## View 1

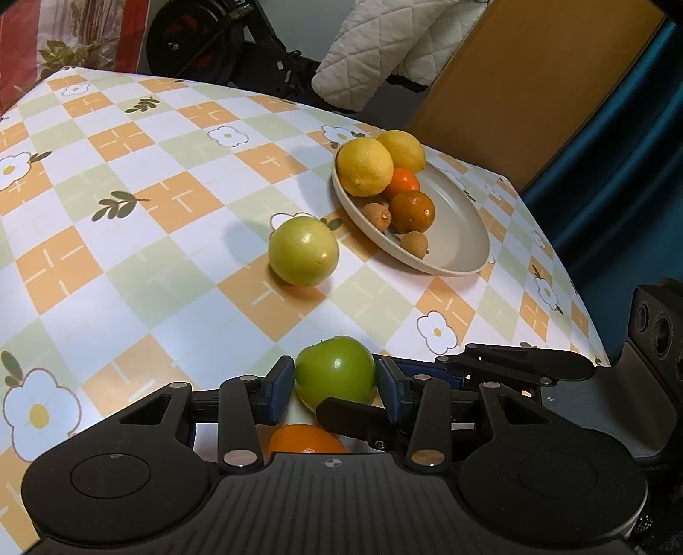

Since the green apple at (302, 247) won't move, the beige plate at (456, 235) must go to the left in the image to meet it.
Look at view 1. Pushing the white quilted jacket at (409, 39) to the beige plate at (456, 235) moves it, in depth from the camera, closer
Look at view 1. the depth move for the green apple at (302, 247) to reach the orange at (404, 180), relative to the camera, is farther
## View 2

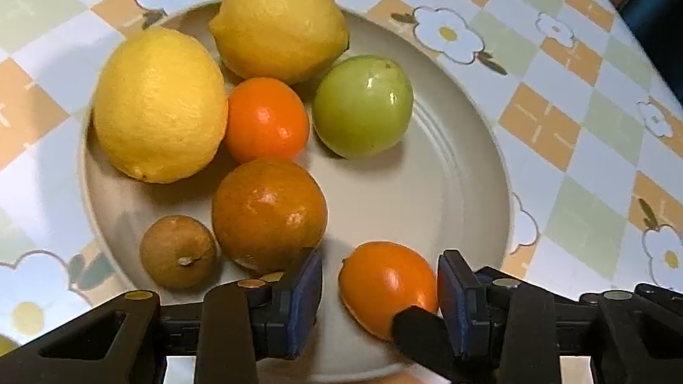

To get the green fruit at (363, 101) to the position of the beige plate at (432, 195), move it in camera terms 3.4 cm to the right, 4.4 cm down and 3.3 cm forward.
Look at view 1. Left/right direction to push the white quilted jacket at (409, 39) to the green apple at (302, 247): left.
